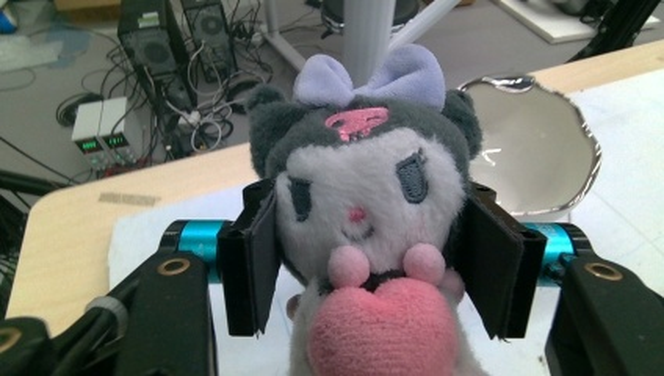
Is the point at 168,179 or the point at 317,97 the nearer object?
the point at 317,97

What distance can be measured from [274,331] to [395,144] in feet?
0.729

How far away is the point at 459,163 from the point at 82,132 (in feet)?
4.402

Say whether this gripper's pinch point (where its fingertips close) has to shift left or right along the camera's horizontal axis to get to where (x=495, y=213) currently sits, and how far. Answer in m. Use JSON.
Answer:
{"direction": "right", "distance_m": 0.029}

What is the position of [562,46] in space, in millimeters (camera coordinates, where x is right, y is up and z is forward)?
(1236, 761, 1805)

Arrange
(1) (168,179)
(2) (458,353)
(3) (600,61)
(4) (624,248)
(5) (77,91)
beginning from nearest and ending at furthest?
(2) (458,353)
(4) (624,248)
(1) (168,179)
(3) (600,61)
(5) (77,91)

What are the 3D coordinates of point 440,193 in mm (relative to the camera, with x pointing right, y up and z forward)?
(27, -1, 85)

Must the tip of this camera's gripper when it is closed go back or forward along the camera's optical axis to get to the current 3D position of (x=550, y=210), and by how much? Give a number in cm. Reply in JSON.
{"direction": "forward", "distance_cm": 13.4}

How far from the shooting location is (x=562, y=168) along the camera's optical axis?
283mm

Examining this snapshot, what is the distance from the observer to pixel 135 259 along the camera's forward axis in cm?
29.9

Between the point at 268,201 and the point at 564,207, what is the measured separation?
0.816ft

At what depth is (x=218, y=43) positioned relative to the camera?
4.686 feet

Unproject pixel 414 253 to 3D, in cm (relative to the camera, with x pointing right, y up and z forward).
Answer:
(1.9, -1.5, 8.0)

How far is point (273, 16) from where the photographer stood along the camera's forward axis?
1750mm

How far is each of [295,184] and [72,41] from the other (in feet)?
7.848

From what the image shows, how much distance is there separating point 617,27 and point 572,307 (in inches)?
62.76

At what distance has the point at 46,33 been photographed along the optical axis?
6.211 feet

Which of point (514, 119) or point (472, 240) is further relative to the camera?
point (514, 119)

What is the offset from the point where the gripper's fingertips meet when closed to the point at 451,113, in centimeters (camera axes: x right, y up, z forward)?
(3.2, 3.3, 0.4)

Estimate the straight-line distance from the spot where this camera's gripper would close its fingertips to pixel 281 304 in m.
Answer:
0.189

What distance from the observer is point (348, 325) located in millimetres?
66

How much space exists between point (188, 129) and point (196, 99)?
0.169 m

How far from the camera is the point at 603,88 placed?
0.462 meters

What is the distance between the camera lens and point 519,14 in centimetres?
193.7

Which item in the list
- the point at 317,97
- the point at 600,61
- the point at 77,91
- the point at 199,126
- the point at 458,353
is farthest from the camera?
the point at 77,91

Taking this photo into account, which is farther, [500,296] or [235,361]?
[235,361]

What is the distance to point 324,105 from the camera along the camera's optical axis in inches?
4.16
